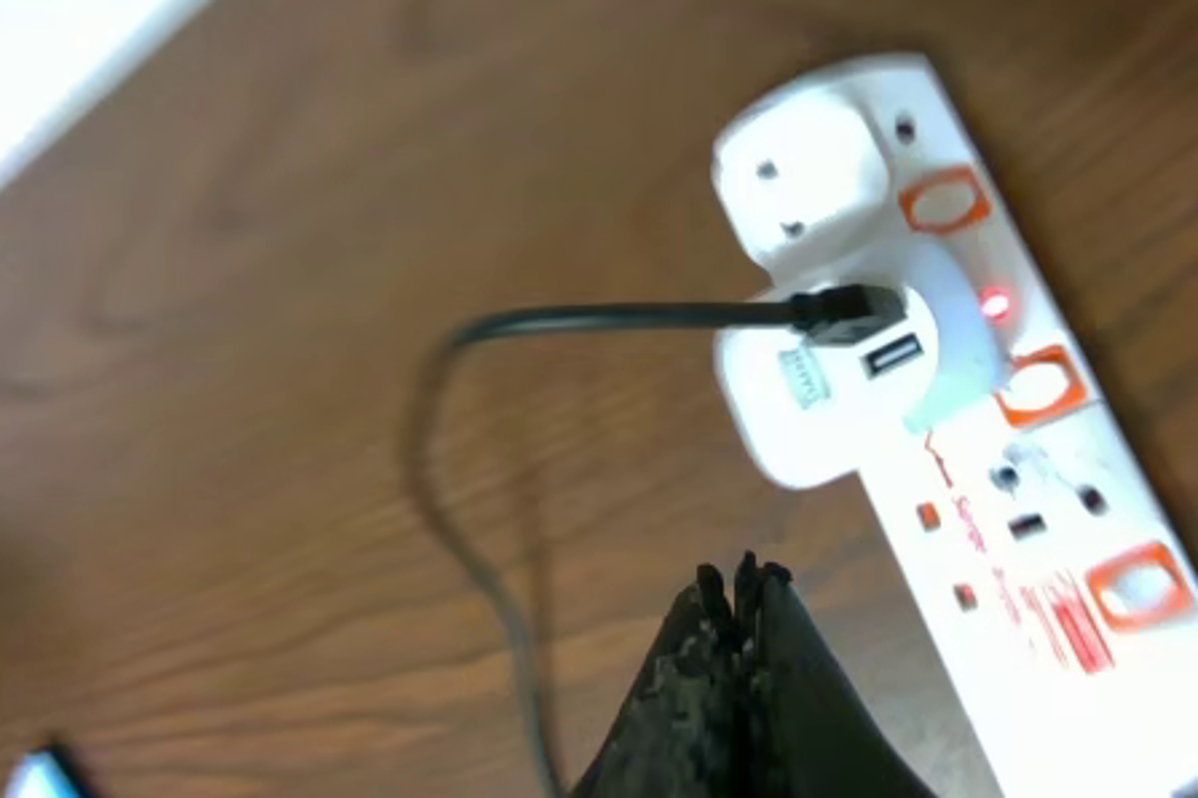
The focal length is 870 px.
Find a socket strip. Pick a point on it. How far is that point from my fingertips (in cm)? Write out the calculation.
Where the fingertips would meet: at (699, 655), depth ≈ 9.5 cm
Socket strip: at (1065, 606), depth ≈ 21.5 cm
Forward = object depth - fingertip depth = 21.5 - 9.5 = 12.0 cm
Right of the fingertips ≈ 9.0 cm
Down from the fingertips ≈ 3.2 cm
Straight-line distance = √(forward² + right² + down²) = √(12.0² + 9.0² + 3.2²) = 15.3 cm
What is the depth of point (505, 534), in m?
0.322
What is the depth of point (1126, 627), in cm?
21.0
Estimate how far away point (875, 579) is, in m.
0.262
